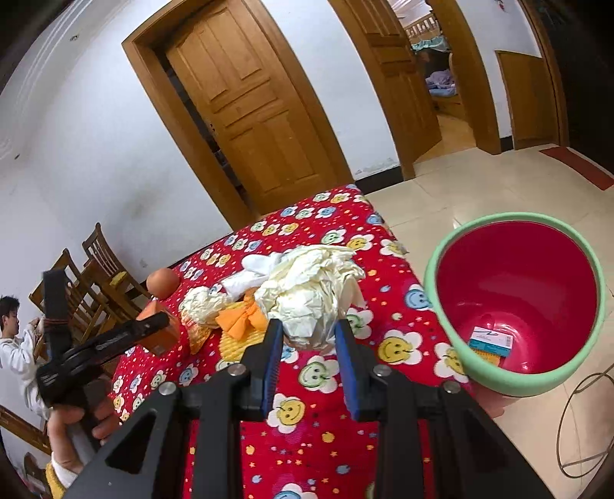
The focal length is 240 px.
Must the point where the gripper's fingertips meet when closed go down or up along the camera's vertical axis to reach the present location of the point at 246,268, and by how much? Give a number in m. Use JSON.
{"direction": "up", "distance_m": 0.034}

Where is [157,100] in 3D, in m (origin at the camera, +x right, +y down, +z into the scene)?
(-1.013, -1.126, 1.051)

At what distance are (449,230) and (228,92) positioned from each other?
175.1 cm

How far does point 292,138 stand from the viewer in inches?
61.04

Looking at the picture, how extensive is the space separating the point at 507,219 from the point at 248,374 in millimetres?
361

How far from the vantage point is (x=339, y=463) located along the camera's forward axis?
127 millimetres

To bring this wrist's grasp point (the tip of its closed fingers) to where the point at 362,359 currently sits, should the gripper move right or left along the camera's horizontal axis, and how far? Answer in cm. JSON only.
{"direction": "right", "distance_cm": 2.1}

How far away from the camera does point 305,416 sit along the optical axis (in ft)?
0.55

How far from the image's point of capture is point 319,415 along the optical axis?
16.4 cm

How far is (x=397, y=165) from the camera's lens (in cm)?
144.8

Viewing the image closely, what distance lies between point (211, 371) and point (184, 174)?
162.8 cm

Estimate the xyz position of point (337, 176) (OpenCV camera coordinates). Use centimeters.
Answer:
(21.4, -64.1, 158.2)

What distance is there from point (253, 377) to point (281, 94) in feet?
5.75

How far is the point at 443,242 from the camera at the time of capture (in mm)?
264

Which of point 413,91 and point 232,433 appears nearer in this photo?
point 232,433

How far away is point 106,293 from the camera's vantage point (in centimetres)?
118.7

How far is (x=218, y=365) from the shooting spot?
245 millimetres

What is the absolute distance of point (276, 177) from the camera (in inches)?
71.40

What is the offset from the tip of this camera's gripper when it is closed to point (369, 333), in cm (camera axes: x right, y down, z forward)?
(5.5, 2.4, 7.4)

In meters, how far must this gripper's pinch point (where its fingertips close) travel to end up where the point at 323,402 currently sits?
0.09

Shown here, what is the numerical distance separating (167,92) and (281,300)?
1868mm

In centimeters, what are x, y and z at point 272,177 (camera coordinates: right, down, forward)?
(-28.4, -72.6, 181.5)

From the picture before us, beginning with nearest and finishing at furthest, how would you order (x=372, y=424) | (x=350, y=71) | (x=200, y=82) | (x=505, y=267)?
(x=372, y=424), (x=505, y=267), (x=350, y=71), (x=200, y=82)

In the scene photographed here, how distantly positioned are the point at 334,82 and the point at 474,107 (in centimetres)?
125.4

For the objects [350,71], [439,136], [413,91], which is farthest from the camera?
[439,136]

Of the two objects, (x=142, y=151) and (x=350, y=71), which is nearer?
(x=350, y=71)

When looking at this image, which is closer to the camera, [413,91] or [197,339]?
[197,339]
